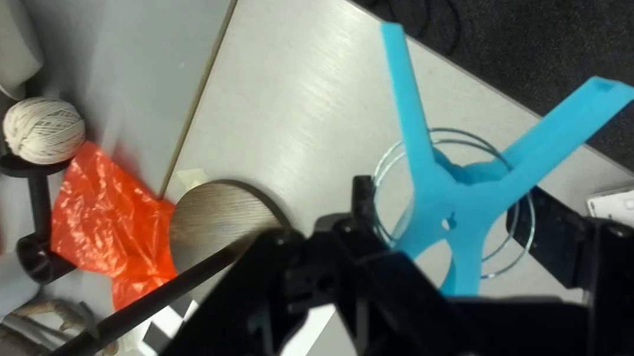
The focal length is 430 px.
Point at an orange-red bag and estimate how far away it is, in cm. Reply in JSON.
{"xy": [111, 221], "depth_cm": 53.1}
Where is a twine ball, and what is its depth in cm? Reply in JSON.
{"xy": [43, 123], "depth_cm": 49.5}
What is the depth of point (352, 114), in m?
0.418
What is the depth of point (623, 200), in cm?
32.3
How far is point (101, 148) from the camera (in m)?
0.548
